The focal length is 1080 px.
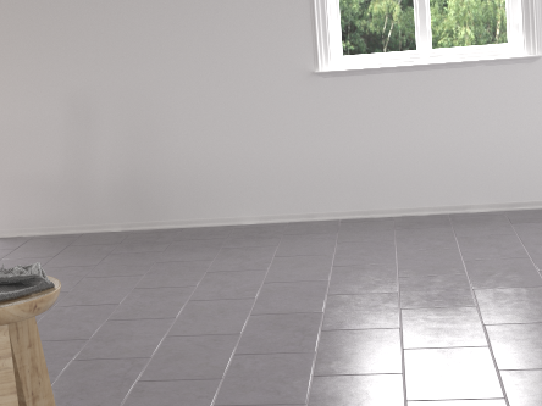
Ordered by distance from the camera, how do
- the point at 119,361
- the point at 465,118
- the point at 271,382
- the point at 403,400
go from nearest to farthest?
the point at 403,400, the point at 271,382, the point at 119,361, the point at 465,118

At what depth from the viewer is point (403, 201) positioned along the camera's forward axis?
6.20 metres

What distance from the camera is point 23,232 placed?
255 inches

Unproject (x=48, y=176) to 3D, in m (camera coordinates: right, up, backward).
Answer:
(-1.33, 0.16, -6.38)

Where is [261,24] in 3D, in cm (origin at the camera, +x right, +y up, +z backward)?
(-5, 101, -609)

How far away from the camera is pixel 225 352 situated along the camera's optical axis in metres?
4.00

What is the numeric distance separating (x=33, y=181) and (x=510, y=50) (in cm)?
288

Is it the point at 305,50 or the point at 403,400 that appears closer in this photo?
the point at 403,400

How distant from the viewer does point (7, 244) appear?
6256 mm

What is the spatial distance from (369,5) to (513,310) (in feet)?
8.27

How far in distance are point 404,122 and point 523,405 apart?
300cm

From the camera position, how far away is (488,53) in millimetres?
6175

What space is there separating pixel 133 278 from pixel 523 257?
1.83 m

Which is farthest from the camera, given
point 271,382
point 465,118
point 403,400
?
point 465,118

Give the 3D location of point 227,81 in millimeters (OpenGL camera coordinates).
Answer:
(-249, 700, -6174)

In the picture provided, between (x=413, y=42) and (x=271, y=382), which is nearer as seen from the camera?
(x=271, y=382)

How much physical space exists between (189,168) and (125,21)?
933mm

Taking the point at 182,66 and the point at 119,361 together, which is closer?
the point at 119,361

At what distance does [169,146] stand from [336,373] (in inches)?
112

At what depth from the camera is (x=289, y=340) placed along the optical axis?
409 cm

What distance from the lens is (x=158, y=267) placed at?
5406mm

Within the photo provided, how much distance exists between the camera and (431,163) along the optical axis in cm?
615

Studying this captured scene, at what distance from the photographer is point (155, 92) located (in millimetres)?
6228
